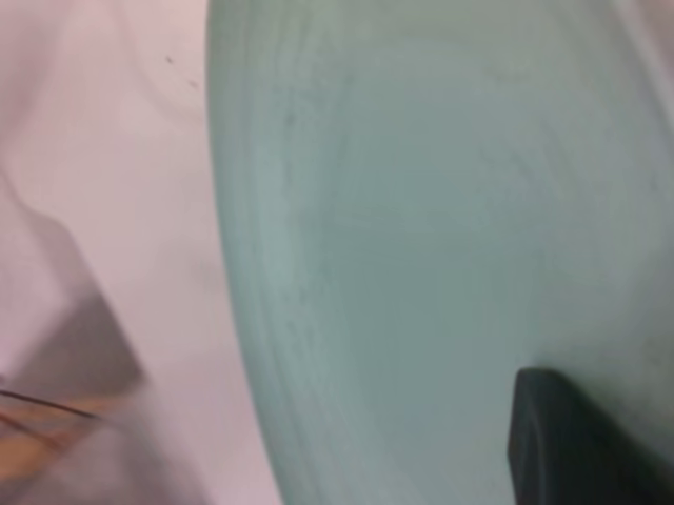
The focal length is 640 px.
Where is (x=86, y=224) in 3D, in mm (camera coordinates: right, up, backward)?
(-171, 23, -450)

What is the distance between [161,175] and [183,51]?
82 millimetres

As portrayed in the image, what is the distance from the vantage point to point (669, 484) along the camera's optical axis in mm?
106

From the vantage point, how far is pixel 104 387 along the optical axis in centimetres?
42.6

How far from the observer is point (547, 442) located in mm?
97

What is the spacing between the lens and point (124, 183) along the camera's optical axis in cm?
43.7

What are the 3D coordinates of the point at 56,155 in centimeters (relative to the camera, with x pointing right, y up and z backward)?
(-20.1, 7.5, -47.2)

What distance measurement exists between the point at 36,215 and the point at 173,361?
16.8 centimetres

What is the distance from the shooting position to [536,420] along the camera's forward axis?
10.5cm

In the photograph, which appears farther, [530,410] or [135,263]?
[135,263]

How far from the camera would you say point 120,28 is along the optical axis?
0.450 m

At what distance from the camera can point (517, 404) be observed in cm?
12.3

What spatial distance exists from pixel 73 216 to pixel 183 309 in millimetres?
122

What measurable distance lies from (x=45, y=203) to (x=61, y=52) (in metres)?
0.114

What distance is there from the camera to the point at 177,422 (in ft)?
1.296

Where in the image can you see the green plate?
(421,210)

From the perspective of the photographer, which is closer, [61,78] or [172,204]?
[172,204]

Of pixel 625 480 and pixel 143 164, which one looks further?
pixel 143 164
